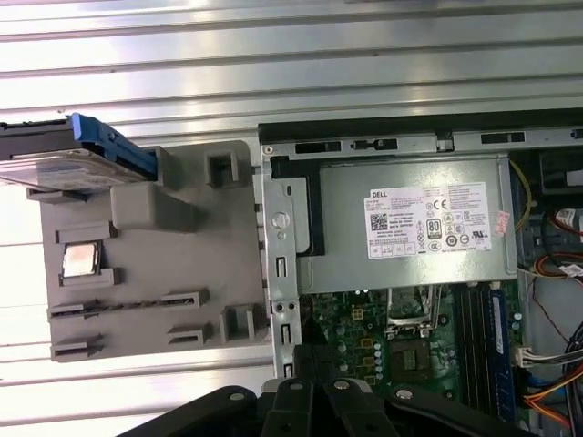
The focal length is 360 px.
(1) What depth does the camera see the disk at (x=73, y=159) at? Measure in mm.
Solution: 237 mm
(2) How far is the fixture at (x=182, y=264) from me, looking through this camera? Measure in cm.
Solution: 36.7 cm
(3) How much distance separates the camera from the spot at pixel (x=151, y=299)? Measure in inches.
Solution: 14.3 in
